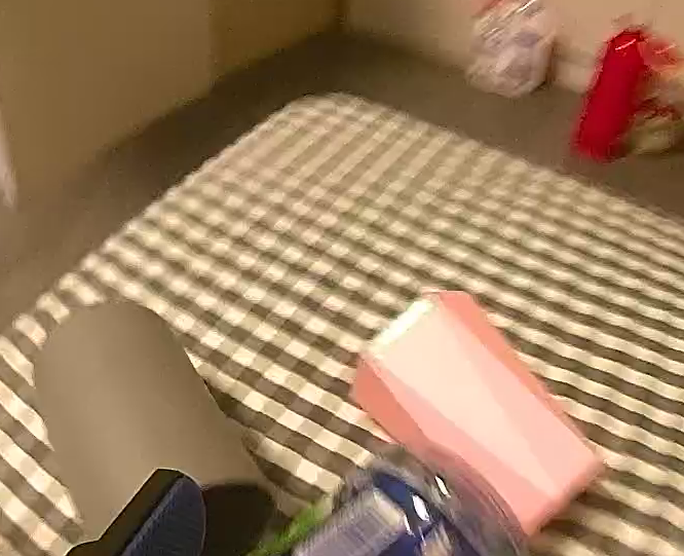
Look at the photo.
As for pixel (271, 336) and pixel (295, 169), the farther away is pixel (295, 169).
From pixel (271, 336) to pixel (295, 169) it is 150 millimetres.
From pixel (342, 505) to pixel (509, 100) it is 1647 millimetres.
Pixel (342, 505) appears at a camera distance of 195 millimetres.
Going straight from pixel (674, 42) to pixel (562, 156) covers 498 millimetres.
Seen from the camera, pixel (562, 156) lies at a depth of 1476 millimetres.
